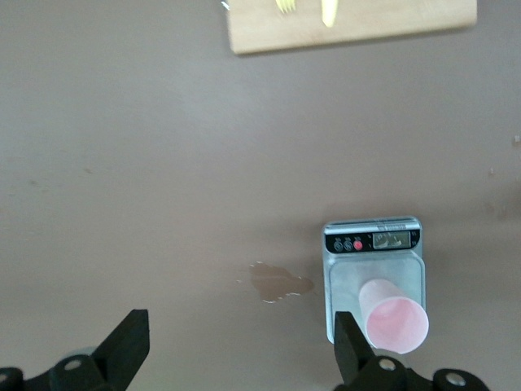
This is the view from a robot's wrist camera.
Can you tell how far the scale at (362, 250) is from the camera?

47.5 cm

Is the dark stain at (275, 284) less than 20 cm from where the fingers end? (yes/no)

No

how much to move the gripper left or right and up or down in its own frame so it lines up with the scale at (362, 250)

Right by 16.0 cm / down by 4.2 cm

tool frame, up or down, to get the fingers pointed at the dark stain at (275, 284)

Down

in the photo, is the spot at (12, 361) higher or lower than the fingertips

Lower

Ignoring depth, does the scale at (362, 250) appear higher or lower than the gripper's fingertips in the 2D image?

Higher

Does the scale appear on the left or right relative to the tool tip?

Right

